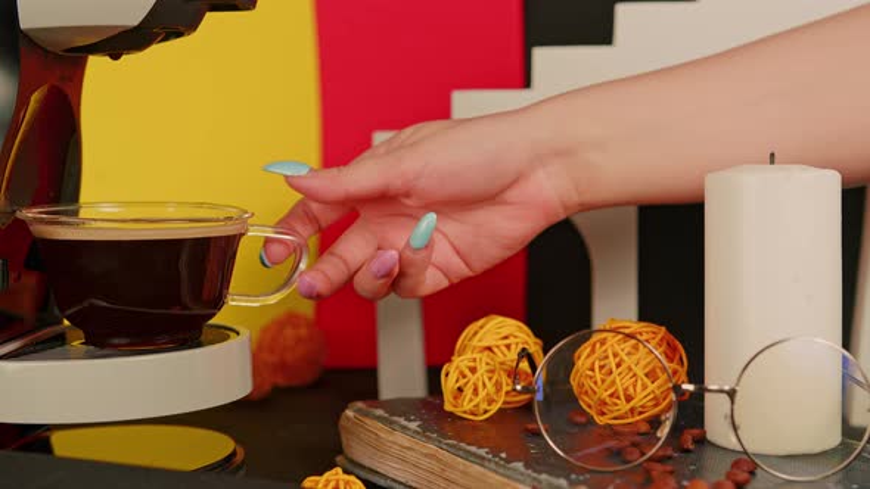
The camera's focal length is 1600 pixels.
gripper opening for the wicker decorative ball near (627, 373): 4.8 cm.
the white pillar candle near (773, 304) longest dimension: 11.4 cm.
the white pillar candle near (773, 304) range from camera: 63.3 cm.
